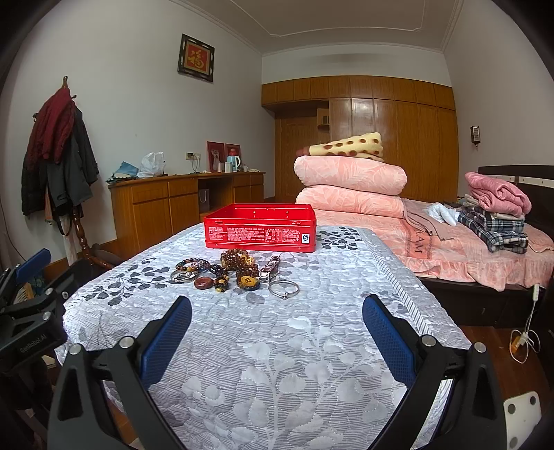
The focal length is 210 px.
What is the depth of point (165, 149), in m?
2.001
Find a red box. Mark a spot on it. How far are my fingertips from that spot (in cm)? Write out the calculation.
Where the fingertips would meet: at (278, 294), depth ≈ 12.9 cm
Red box: at (274, 227), depth ≈ 42.8 cm
Forward = object depth - fingertip depth = 42.8 - 12.9 = 29.9 cm
Right of the fingertips ≈ -0.6 cm
Down from the fingertips ≈ -5.4 cm
Distance = √(forward² + right² + down²) = √(29.9² + (-0.6)² + (-5.4)²) = 30.4 cm
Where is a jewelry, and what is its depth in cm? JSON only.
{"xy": [287, 294], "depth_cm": 28.5}
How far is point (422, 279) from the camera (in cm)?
75.9
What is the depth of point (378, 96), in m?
2.704
